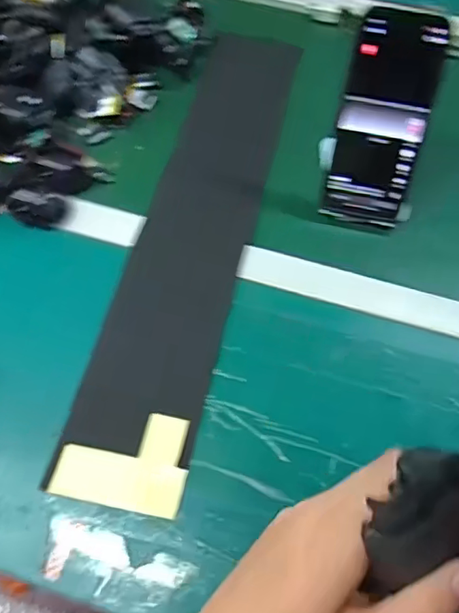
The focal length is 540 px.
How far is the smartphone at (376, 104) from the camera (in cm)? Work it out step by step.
Opposite edges: (408, 9), (347, 223)
True size across the line of sight ≈ 20.6 cm
Apparent size = √((408 − 347)² + (223 − 9)²) = 223 px
Depth = focal length × true size / apparent size = 540 × 20.6 / 223 = 49.9 cm
